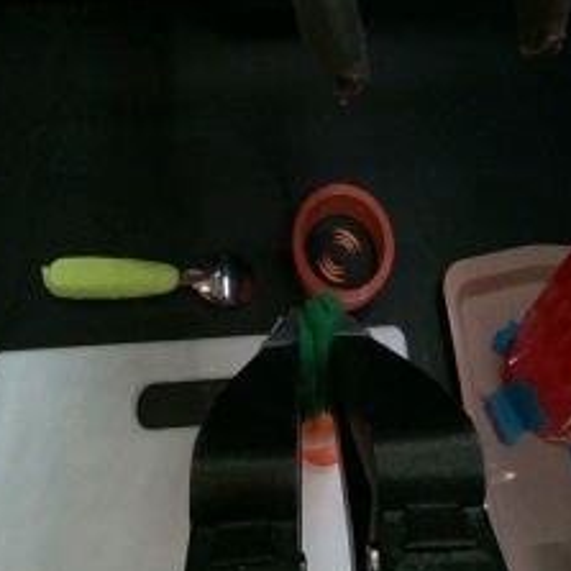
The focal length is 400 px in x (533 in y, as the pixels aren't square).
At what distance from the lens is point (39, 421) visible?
9.97 inches

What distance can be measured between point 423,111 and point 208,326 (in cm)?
22.5

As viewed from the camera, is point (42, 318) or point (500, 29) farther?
point (500, 29)

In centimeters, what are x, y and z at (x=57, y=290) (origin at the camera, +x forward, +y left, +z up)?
(27.1, 15.3, -0.3)

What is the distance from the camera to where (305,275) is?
0.26 m

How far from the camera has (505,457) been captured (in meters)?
0.25

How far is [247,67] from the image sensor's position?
352 mm

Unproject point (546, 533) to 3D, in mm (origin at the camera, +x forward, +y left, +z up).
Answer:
(237, -156, -111)

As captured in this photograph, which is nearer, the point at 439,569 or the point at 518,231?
the point at 439,569

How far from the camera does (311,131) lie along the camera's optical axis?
0.33 m

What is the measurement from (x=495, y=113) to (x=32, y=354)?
0.38 meters

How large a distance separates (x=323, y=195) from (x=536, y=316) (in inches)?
5.53

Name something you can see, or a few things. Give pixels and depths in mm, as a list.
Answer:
- yellow-green handle [106, 280]: 270 mm
- brown bowl [344, 234]: 287 mm

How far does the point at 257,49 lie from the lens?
14.13 inches

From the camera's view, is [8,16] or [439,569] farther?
[8,16]

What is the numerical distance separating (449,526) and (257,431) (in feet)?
0.12

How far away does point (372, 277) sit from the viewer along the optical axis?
27.7 centimetres

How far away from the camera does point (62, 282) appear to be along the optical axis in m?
0.27
